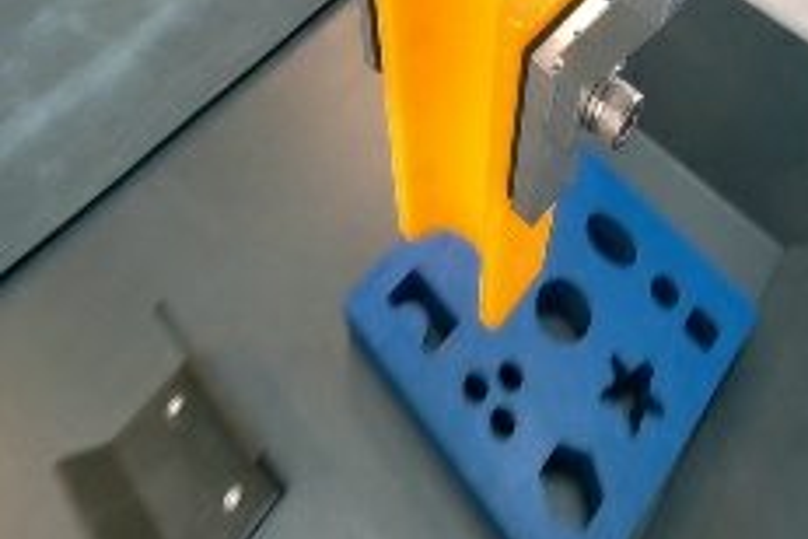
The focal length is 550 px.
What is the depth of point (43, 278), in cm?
48.2
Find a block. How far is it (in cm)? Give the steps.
Location: (568, 421)
Opposite edges: (449, 461), (712, 269)
Size in pixels = √((712 - 449)² + (461 - 269)²) = 326 px
Physical size ≈ 23.7 cm
Distance from the camera = focal length · physical size / size in pixels = 550 · 23.7 / 326 = 40.0 cm
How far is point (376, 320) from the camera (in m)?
0.413
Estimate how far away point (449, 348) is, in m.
0.403
